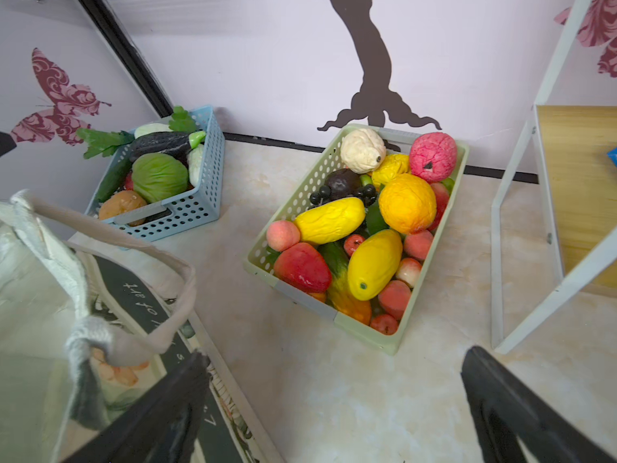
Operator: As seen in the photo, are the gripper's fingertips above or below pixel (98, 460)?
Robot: Above.
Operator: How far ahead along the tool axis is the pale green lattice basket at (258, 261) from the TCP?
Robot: 0.228m.
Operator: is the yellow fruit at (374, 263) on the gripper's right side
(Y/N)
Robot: Y.
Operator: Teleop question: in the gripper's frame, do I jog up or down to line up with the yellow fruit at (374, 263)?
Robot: Down.
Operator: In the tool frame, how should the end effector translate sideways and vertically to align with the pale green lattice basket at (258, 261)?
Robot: Left 0.097m, down 0.130m.
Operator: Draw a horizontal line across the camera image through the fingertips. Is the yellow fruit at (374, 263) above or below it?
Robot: Above.
